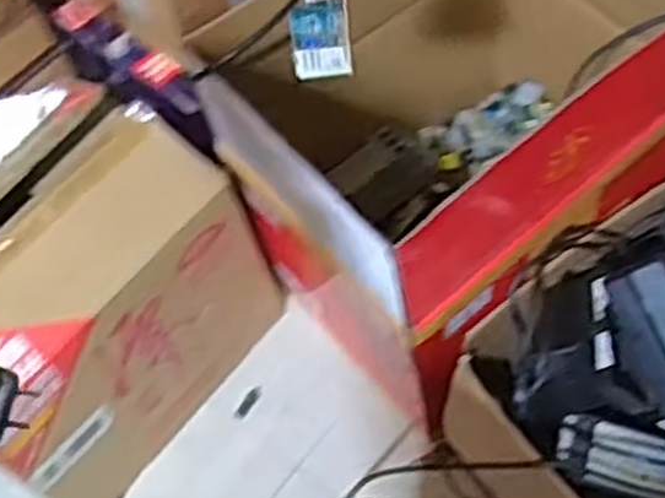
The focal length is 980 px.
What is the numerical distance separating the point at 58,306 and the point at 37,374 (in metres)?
0.060

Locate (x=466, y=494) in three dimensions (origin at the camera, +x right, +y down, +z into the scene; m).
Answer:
(0.139, 0.252, 1.011)

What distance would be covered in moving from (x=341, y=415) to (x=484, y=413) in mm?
250

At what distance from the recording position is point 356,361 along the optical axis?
1096 mm

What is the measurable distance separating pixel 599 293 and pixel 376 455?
0.333 metres

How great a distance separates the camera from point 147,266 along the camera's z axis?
0.888 meters

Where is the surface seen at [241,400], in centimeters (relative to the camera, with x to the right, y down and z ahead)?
(-10.0, 16.9, 112.4)

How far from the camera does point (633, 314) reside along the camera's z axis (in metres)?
0.815

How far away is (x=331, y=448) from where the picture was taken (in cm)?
106.9

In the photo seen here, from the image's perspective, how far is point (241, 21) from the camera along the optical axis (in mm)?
818

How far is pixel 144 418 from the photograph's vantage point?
1.045 metres

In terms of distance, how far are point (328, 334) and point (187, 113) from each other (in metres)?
0.333

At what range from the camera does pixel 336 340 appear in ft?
3.638

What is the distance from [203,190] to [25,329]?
190mm

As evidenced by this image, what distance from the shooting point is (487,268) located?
0.839 m

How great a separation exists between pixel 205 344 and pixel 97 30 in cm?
34.0

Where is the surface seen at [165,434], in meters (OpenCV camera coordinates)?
(-0.181, 0.203, 1.108)

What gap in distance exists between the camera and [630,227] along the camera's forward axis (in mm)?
960
